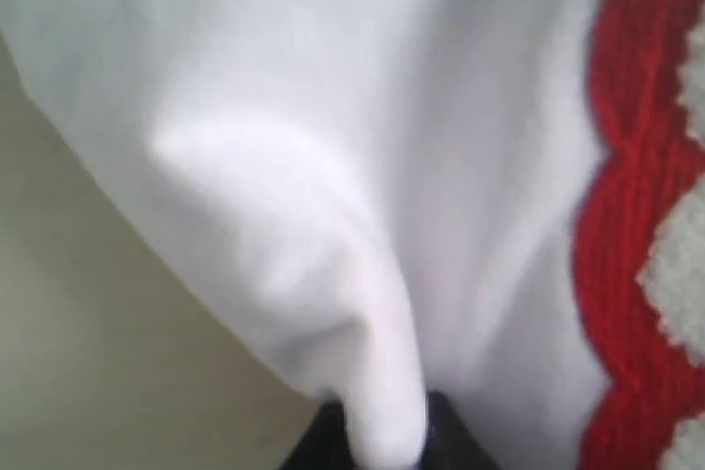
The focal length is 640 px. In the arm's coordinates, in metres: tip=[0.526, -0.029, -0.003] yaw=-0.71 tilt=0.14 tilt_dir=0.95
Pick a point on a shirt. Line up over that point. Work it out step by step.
Shirt: pixel (386, 405)
Where the gripper would land: (385, 442)
Gap right in the picture ≈ 0.000 m
Gap up in the picture ≈ 0.013 m
Picture right, in the arm's axes = (cos(yaw), sin(yaw)) = (cos(-0.71), sin(-0.71)) = (0.758, -0.652)
Picture up, in the arm's axes = (-sin(yaw), cos(yaw)) = (0.652, 0.758)
Move = gap right · picture right + gap up · picture up = 0.000 · (0.758, -0.652) + 0.013 · (0.652, 0.758) = (0.008, 0.010) m
Goal = tip + move = (0.526, -0.029) + (0.008, 0.010) = (0.534, -0.019) m
Distance to move = √(0.008² + 0.010²) = 0.013 m
Lined up to begin with (within 0.02 m)? 0.013 < 0.02, so yes
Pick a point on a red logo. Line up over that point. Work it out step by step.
Red logo: pixel (622, 314)
Where the gripper would land: (385, 442)
Gap right in the picture ≈ 0.041 m
Gap up in the picture ≈ 0.025 m
Picture right, in the arm's axes = (cos(yaw), sin(yaw)) = (cos(-0.71), sin(-0.71)) = (0.758, -0.652)
Picture up, in the arm's axes = (-sin(yaw), cos(yaw)) = (0.652, 0.758)
Move = gap right · picture right + gap up · picture up = 0.041 · (0.758, -0.652) + 0.025 · (0.652, 0.758) = (0.047, -0.008) m
Goal = tip + move = (0.526, -0.029) + (0.047, -0.008) = (0.573, -0.037) m
Distance to move = √(0.047² + (-0.008)²) = 0.048 m
Lined up to begin with (within 0.02 m)? 0.048 ≥ 0.02, so no
